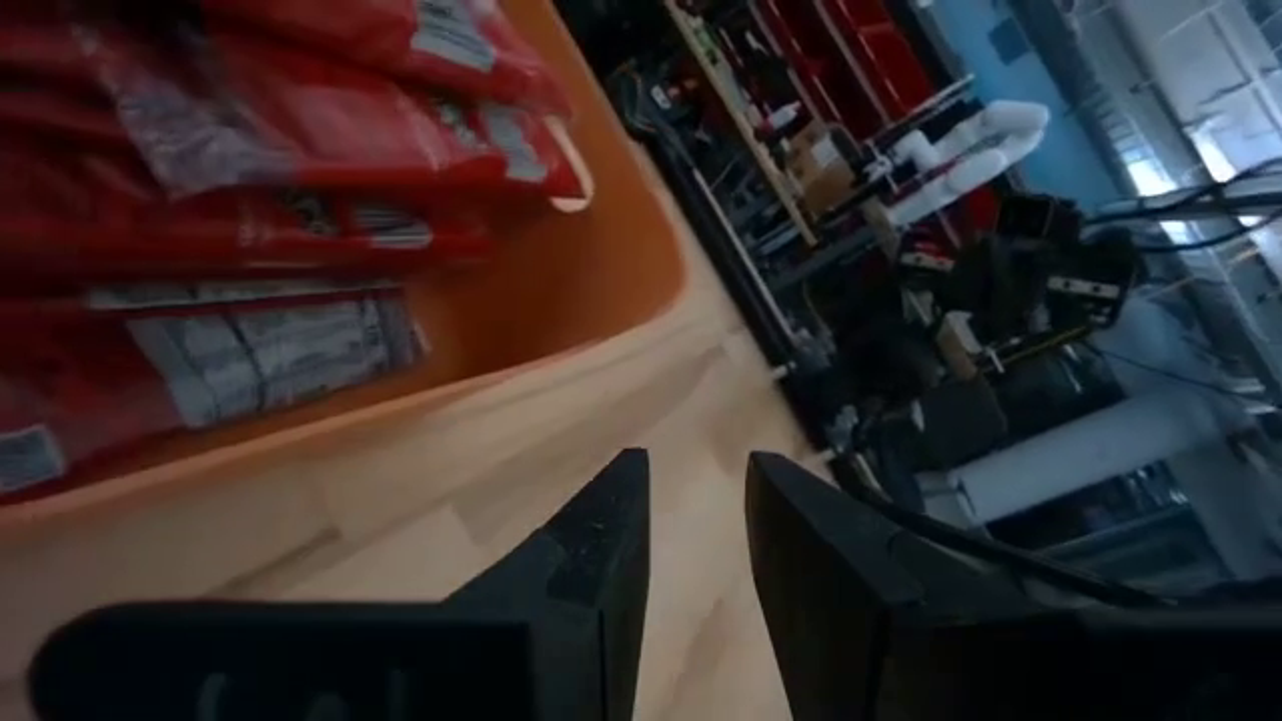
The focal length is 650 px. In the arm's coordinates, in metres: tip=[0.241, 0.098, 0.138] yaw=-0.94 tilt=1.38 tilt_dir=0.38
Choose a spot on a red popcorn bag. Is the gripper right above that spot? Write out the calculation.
Red popcorn bag: at (113, 383)
Where the gripper would land: (234, 715)
Gap right in the picture ~ -0.072 m
Gap up in the picture ~ 0.052 m
Picture right, in the arm's axes = (cos(yaw), sin(yaw)) = (cos(-0.94), sin(-0.94)) = (0.590, -0.808)
Picture up, in the arm's axes = (-sin(yaw), cos(yaw)) = (0.808, 0.590)
Move = gap right * picture right + gap up * picture up = -0.072 * (0.590, -0.808) + 0.052 * (0.808, 0.590) = (0.000, 0.089) m
New position = tip + move = (0.241, 0.098) + (0.000, 0.089) = (0.241, 0.187) m
Distance to move = sqrt(0.000**2 + 0.089**2) = 0.089 m
Lined up (within 0.02 m)? 0.089 >= 0.02, so no
